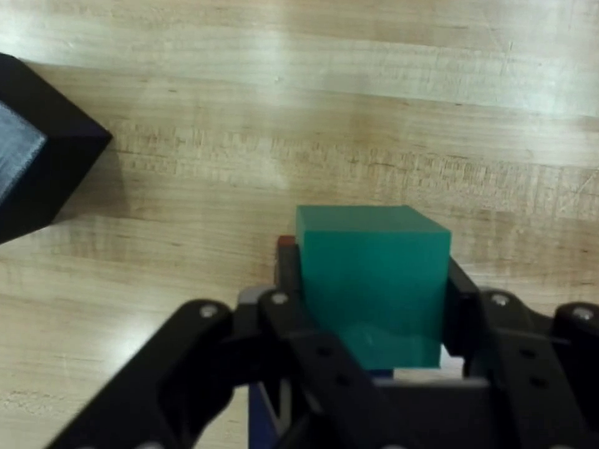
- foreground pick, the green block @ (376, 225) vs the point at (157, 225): The green block @ (376, 225).
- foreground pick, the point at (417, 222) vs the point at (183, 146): The point at (417, 222).
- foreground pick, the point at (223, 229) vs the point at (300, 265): The point at (300, 265).
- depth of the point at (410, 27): 23.2 cm.
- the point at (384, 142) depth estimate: 24.3 cm.
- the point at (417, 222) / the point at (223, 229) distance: 12.7 cm.
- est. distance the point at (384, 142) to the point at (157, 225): 13.2 cm.
